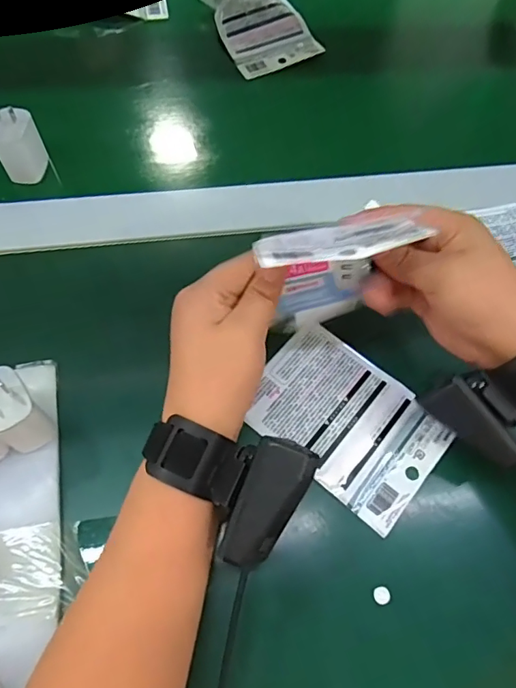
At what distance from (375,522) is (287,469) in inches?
4.13

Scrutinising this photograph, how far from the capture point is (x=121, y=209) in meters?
0.435

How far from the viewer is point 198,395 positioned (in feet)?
0.886

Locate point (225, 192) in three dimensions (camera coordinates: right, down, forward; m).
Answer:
(-0.028, -0.135, 0.433)

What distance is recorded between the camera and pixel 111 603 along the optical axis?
241mm

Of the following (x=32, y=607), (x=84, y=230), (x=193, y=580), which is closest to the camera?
(x=193, y=580)

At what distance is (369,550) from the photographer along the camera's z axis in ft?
1.029

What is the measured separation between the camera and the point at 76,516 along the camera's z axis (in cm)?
31.6

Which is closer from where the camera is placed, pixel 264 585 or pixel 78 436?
pixel 264 585

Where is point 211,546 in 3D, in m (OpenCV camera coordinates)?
(-0.026, 0.114, 0.271)

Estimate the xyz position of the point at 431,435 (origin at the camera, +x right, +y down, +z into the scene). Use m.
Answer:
(0.126, 0.066, 0.346)

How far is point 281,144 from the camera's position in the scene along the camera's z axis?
4.906ft

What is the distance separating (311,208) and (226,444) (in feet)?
0.847

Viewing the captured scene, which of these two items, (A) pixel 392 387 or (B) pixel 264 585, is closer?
(B) pixel 264 585

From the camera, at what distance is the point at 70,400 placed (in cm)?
34.7

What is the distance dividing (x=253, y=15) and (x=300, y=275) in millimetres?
404

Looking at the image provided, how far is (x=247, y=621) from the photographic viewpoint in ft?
0.942

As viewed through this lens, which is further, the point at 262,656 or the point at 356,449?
the point at 356,449

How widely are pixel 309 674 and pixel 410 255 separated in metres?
0.260

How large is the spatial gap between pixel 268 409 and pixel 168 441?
107 millimetres

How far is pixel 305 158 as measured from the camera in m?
1.552

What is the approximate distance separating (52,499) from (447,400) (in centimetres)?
26.0

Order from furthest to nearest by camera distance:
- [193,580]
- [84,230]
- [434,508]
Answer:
[84,230]
[434,508]
[193,580]
